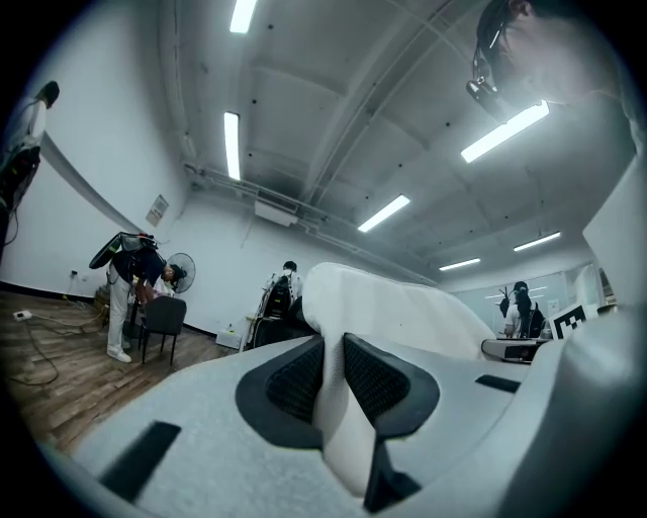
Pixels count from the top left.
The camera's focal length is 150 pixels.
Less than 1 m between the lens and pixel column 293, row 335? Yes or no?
Yes
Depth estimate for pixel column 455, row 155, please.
1.75 m, roughly.
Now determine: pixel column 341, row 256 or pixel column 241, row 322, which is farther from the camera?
Pixel column 341, row 256, it's more distant.
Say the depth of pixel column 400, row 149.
2.00 m from the camera.
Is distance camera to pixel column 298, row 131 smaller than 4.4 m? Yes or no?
Yes
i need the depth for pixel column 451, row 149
I'd estimate 1.70 m.
